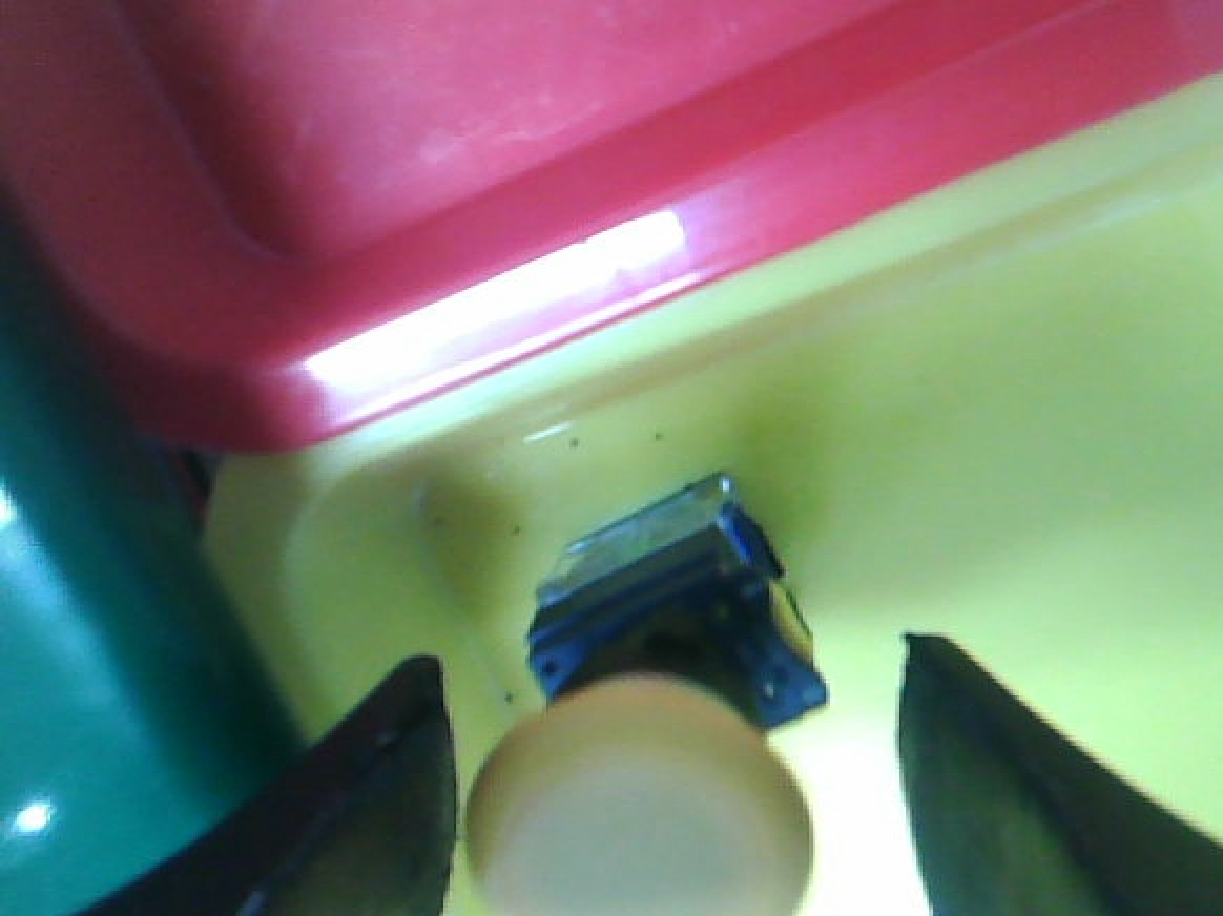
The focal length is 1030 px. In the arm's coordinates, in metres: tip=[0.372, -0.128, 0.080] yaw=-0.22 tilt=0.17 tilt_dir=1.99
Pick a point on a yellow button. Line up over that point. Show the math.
Yellow button: at (644, 837)
Where the gripper would land: (692, 730)
Error right in the picture ≈ -0.005 m
Error up in the picture ≈ -0.007 m
Picture right, in the arm's axes = (cos(yaw), sin(yaw)) = (cos(-0.22), sin(-0.22)) = (0.976, -0.218)
Picture up, in the arm's axes = (-sin(yaw), cos(yaw)) = (0.218, 0.976)
Move = error right × picture right + error up × picture up = -0.005 × (0.976, -0.218) + (-0.007) × (0.218, 0.976) = (-0.006, -0.006) m
Goal = tip + move = (0.372, -0.128) + (-0.006, -0.006) = (0.366, -0.134) m
Length of the move = √((-0.006)² + (-0.006)²) = 0.008 m
Already lined up (within 0.02 m)? 0.008 < 0.02, so yes
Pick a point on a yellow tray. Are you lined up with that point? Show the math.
Yellow tray: at (1091, 366)
Where the gripper would land: (692, 730)
Error right in the picture ≈ 0.059 m
Error up in the picture ≈ 0.031 m
Picture right, in the arm's axes = (cos(yaw), sin(yaw)) = (cos(-0.22), sin(-0.22)) = (0.976, -0.218)
Picture up, in the arm's axes = (-sin(yaw), cos(yaw)) = (0.218, 0.976)
Move = error right × picture right + error up × picture up = 0.059 × (0.976, -0.218) + 0.031 × (0.218, 0.976) = (0.064, 0.017) m
Goal = tip + move = (0.372, -0.128) + (0.064, 0.017) = (0.436, -0.111) m
Length of the move = √(0.064² + 0.017²) = 0.066 m
Lined up (within 0.02 m)? 0.066 ≥ 0.02, so no
